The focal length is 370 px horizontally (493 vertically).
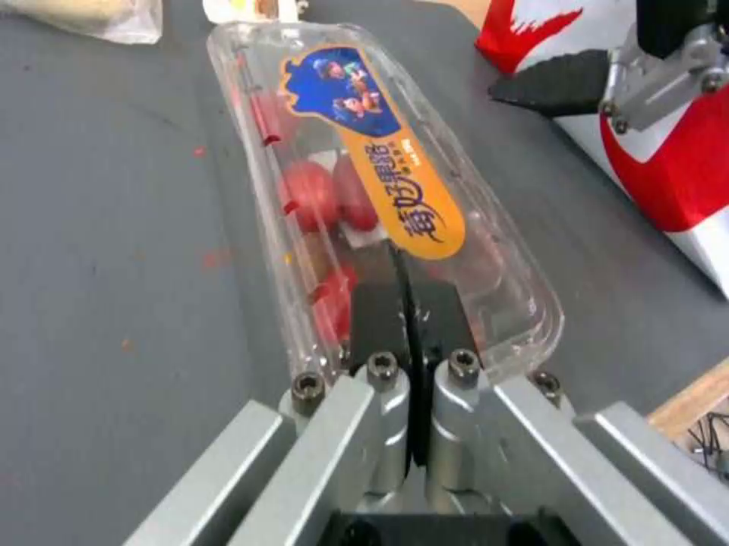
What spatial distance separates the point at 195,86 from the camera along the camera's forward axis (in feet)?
0.787

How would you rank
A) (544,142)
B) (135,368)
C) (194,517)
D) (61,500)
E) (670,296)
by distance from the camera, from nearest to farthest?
(194,517)
(61,500)
(135,368)
(670,296)
(544,142)

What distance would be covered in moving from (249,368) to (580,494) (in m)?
0.118

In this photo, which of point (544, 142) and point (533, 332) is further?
point (544, 142)

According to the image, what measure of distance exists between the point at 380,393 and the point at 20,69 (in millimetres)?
254

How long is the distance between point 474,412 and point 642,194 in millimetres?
272

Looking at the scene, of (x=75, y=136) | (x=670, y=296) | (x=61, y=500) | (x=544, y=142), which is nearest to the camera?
(x=61, y=500)

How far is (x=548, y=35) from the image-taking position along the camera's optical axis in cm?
30.7

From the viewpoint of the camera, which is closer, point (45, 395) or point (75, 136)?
point (45, 395)

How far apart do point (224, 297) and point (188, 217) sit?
1.68 inches

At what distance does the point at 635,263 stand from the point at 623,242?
16mm

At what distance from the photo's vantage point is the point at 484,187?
0.842ft

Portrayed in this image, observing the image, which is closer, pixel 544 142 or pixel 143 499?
pixel 143 499

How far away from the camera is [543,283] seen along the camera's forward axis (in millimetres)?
215

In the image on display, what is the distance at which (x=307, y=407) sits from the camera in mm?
92

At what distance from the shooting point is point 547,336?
195mm

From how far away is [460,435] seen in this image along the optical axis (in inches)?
3.58

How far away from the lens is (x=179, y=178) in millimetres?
193

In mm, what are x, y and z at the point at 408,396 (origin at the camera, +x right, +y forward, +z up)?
(11, 92, -23)

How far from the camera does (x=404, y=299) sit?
4.73 inches

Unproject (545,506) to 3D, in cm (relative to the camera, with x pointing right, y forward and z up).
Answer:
(3.5, 7.0, -3.3)

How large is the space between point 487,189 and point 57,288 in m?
0.239

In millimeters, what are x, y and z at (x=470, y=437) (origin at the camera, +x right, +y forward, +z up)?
(26, 90, -30)
